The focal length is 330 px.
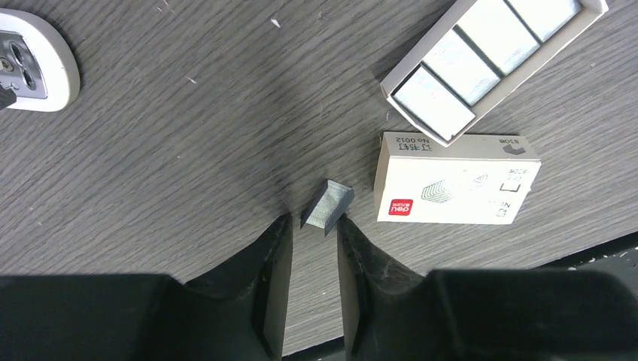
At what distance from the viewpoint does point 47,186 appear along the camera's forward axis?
136mm

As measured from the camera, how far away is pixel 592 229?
157 mm

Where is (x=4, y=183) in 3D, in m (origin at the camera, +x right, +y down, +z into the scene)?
(-0.131, 0.001, 0.135)

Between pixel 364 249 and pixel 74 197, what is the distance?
127mm

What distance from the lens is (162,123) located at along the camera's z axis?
0.119 meters

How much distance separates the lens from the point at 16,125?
4.68 inches

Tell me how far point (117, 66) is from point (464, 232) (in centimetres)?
15.9

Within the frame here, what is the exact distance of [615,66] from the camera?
0.360 ft

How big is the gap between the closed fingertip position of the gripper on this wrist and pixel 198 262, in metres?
0.066

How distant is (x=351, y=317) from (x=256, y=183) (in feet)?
0.233

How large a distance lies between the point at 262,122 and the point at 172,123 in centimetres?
3.3

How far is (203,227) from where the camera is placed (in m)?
0.151

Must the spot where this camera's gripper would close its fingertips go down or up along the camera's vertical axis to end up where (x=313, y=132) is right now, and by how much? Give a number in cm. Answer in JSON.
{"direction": "up", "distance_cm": 3.7}

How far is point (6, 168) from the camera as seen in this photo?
0.130 meters

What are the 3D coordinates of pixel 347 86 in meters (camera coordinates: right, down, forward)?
(0.010, -0.033, 0.112)

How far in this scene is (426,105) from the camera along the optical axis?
103mm

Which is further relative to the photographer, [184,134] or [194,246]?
[194,246]

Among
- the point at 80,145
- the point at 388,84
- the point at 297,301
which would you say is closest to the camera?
the point at 388,84

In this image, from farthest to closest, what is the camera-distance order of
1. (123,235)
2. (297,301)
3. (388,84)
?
(297,301) → (123,235) → (388,84)

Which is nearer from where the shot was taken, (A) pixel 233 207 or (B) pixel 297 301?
(A) pixel 233 207

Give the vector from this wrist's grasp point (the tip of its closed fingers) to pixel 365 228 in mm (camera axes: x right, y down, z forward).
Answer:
(25, 4, 4)

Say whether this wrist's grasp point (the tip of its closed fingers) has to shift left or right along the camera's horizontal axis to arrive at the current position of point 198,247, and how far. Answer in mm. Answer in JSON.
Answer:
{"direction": "left", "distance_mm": 56}

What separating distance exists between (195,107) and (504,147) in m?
0.113

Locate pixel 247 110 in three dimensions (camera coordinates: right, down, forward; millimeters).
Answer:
(-26, -25, 117)

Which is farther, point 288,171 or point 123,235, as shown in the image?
point 123,235

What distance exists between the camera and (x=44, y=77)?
0.324ft

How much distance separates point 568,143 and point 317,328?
16.7 centimetres
